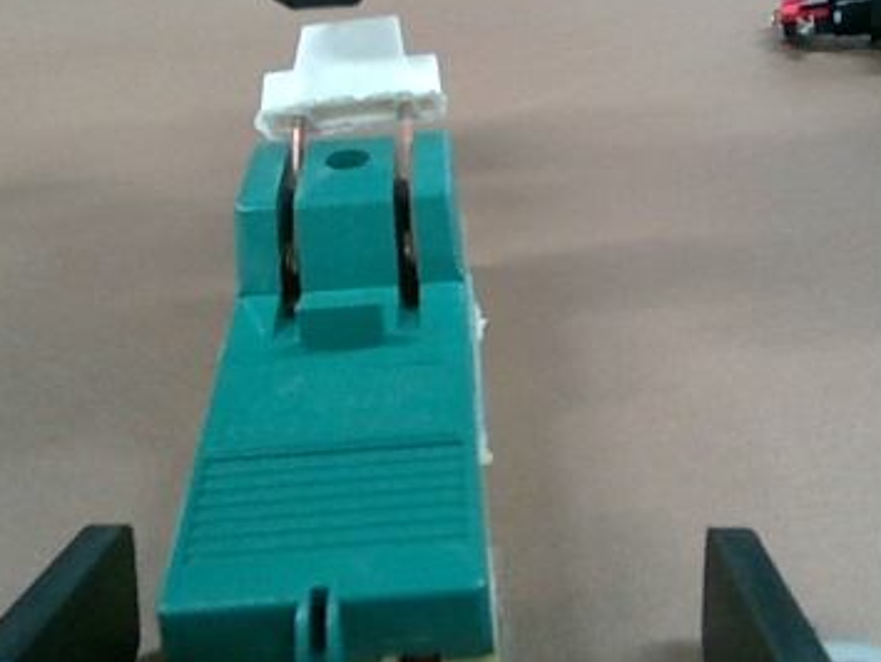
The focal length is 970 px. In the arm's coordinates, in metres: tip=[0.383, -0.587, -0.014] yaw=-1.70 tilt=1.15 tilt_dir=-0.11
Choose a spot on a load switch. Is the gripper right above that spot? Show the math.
Load switch: pixel (337, 436)
Spot straight below the gripper: (420, 584)
Error right in the image ≈ -0.010 m
Error up in the image ≈ -0.002 m
Image right, in the arm's axes = (cos(yaw), sin(yaw)) = (cos(-1.70), sin(-1.70)) = (-0.129, -0.992)
Image up, in the arm's axes = (-sin(yaw), cos(yaw)) = (0.992, -0.129)
Move = error right · image right + error up · image up = -0.010 · (-0.129, -0.992) + (-0.002) · (0.992, -0.129) = (-0.001, 0.010) m
Target = tip + move = (0.383, -0.587) + (-0.001, 0.010) = (0.382, -0.577) m
Distance to move = √((-0.001)² + 0.010²) = 0.010 m
Lined up (within 0.02 m)? 0.010 < 0.02, so yes
